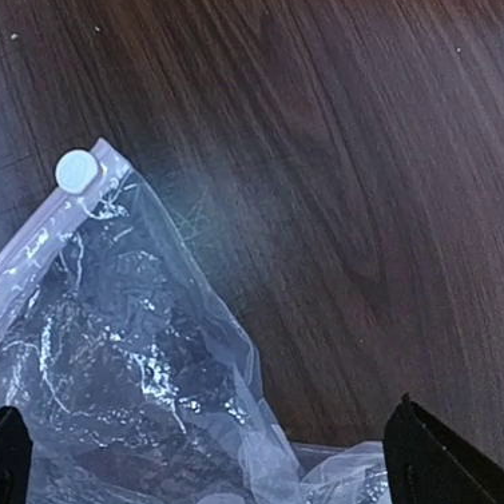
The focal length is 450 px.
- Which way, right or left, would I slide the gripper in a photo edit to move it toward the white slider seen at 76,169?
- left
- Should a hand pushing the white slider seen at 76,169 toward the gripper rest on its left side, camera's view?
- yes
